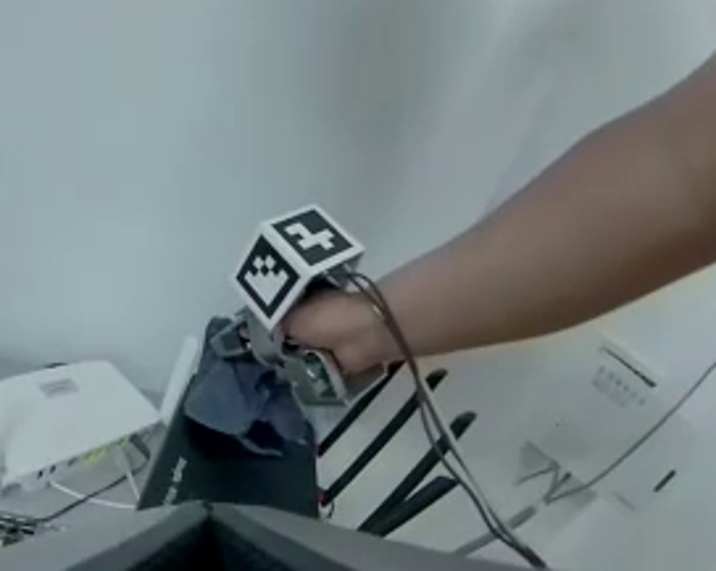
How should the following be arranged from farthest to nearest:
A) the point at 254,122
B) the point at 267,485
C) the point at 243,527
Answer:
the point at 254,122
the point at 267,485
the point at 243,527

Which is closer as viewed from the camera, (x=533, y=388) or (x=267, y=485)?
(x=267, y=485)

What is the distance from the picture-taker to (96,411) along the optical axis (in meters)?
0.33

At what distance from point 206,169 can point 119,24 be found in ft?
0.59

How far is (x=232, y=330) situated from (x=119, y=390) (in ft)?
0.51

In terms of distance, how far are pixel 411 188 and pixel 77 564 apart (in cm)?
49.5

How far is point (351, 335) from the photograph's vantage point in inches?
12.82

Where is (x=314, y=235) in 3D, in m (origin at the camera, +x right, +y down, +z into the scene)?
(-0.034, -0.041, 0.327)

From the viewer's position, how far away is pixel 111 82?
0.33 meters

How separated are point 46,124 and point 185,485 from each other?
404mm

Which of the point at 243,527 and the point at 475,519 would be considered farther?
the point at 475,519

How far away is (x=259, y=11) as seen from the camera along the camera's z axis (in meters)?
0.36

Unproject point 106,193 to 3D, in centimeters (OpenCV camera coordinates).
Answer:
(-27.1, -11.0, 37.6)

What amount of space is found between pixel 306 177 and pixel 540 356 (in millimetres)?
435

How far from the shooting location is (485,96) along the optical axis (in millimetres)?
479

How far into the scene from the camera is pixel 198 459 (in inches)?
13.43

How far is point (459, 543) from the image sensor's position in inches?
28.13

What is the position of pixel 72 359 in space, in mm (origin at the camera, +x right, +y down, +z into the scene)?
(-386, 103, 443)

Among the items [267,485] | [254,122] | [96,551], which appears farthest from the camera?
[254,122]

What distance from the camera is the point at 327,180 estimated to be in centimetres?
46.2

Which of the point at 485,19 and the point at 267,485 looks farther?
the point at 485,19

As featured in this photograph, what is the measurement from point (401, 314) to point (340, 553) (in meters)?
0.24

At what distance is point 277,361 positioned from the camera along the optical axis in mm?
341
